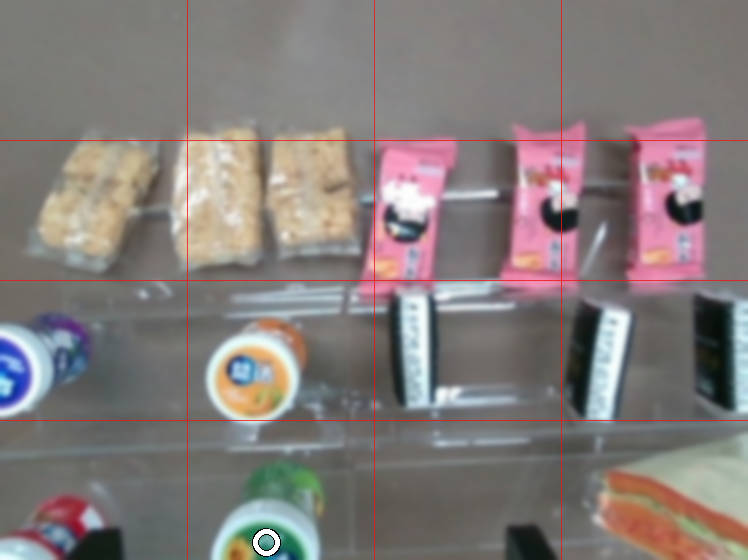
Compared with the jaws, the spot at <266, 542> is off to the left.
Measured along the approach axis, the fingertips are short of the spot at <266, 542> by 6.7 in.
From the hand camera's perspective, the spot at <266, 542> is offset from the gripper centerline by 3.5 in down.
